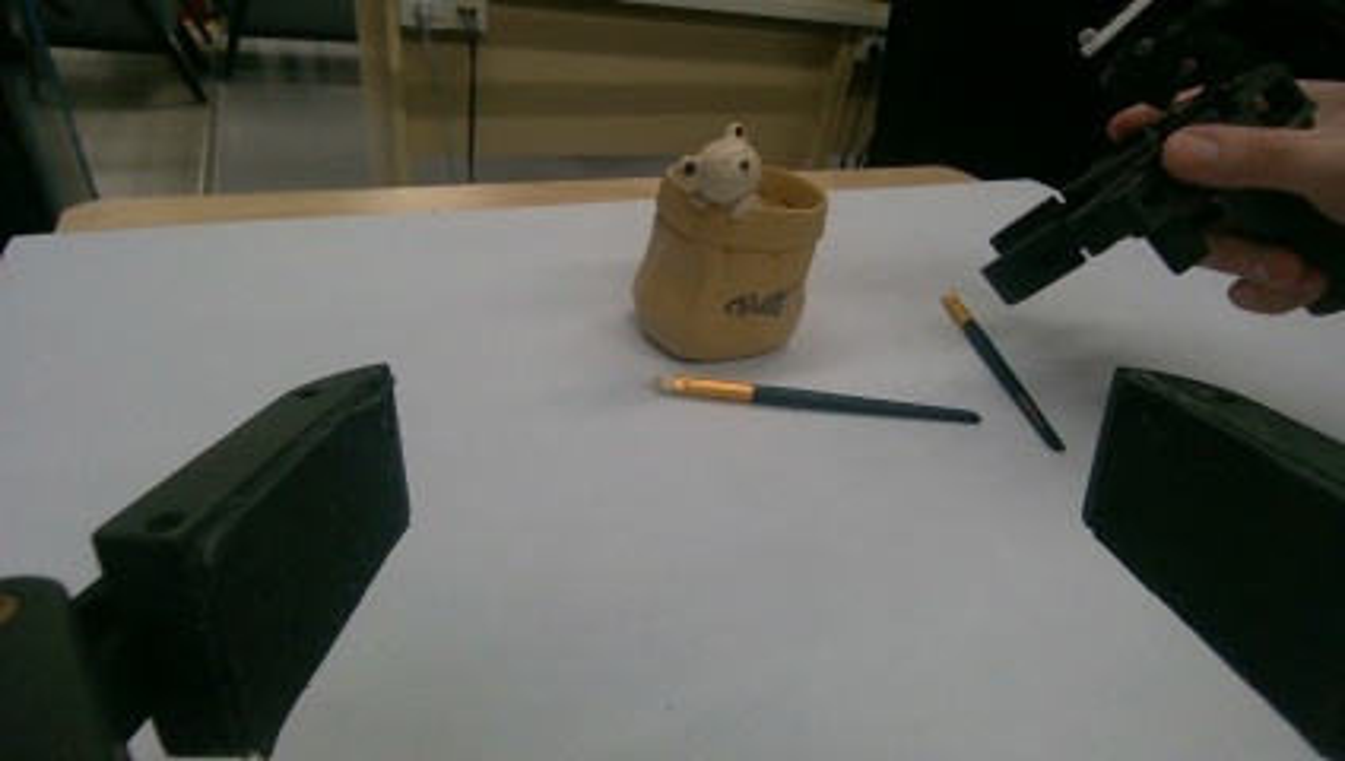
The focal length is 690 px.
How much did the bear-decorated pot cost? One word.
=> Unknown
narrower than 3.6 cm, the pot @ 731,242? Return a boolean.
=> False
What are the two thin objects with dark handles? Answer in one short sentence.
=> They are paintbrushes.
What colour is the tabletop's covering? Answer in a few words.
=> White or light grey
